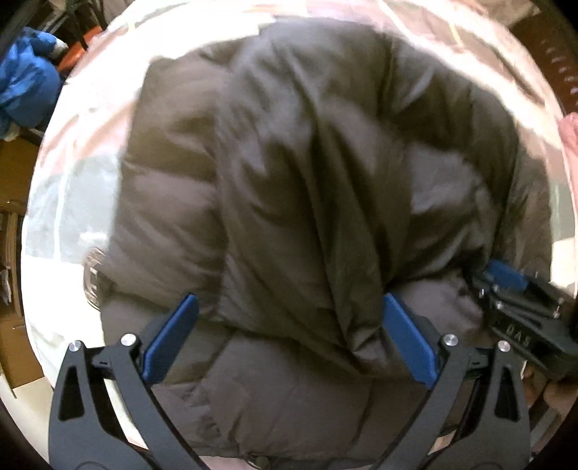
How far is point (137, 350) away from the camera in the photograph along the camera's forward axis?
0.061 meters

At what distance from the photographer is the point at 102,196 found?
0.210m

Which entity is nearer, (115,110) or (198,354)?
(198,354)

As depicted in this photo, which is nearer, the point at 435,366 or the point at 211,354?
the point at 435,366

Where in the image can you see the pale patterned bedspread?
(68,195)

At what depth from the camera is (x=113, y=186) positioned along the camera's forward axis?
0.211 m

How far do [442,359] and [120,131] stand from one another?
37.9cm

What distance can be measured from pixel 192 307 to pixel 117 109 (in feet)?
1.062

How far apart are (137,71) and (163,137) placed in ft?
0.807

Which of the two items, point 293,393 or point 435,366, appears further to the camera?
point 293,393

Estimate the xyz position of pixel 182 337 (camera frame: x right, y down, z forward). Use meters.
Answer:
(-0.049, 0.049, 0.087)

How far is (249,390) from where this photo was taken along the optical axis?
138 mm

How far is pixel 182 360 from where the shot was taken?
0.474 ft

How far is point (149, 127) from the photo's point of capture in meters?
0.141

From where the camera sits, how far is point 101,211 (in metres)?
0.208

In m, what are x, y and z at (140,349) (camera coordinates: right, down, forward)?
(-0.057, 0.045, 0.062)

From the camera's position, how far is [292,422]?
125mm

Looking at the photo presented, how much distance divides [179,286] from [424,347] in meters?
0.157
